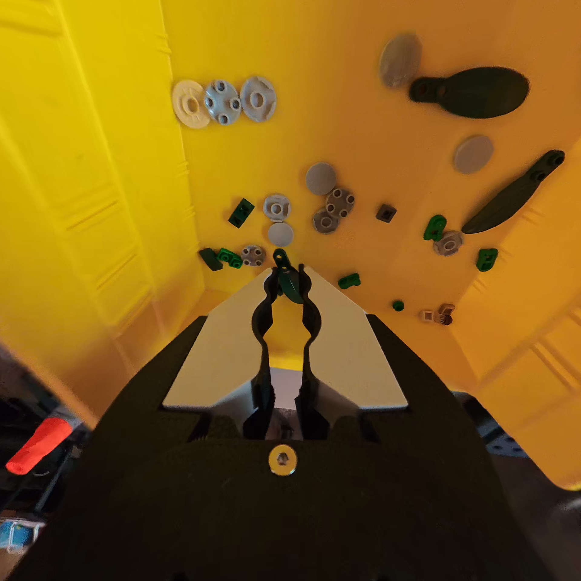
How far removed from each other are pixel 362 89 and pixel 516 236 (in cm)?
11.4

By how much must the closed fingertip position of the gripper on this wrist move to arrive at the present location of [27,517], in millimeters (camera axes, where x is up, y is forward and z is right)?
(-1271, 1194, -1452)

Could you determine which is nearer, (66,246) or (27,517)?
(66,246)

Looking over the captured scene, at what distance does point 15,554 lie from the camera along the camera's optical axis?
1.45 m

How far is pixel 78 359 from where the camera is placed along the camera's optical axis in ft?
0.29

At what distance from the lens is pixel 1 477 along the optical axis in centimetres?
126.5

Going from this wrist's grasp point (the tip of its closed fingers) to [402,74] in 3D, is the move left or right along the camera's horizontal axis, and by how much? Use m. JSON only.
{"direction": "right", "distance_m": 0.046}

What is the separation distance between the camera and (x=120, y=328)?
106 millimetres

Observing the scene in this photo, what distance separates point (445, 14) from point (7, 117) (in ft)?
0.46

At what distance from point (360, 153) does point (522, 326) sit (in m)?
0.12

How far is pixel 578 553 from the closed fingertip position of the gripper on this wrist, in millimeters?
499

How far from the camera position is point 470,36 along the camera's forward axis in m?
0.09

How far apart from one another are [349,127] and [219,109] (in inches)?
2.35

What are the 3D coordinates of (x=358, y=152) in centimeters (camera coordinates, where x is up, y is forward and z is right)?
(6.8, 11.9, 3.3)

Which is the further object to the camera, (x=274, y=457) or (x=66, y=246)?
(x=66, y=246)

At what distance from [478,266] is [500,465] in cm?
44.8

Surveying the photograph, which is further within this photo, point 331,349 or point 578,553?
point 578,553

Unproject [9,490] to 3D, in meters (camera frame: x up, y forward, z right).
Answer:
(-1.011, 1.235, -1.422)

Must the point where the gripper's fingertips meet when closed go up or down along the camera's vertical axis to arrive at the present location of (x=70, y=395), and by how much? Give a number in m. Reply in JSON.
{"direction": "down", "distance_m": 0.053}

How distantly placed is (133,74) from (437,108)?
0.12m

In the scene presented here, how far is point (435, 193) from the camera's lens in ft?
0.42

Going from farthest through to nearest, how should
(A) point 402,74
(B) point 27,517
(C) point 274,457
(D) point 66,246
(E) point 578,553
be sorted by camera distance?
(B) point 27,517 > (E) point 578,553 > (A) point 402,74 > (D) point 66,246 > (C) point 274,457

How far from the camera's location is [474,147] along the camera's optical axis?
112 millimetres

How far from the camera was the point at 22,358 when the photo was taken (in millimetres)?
72

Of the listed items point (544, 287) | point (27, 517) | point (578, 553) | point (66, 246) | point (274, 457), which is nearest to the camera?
point (274, 457)

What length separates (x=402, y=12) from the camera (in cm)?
9.0

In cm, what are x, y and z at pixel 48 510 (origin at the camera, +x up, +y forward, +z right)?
(-125.6, 139.4, -138.2)
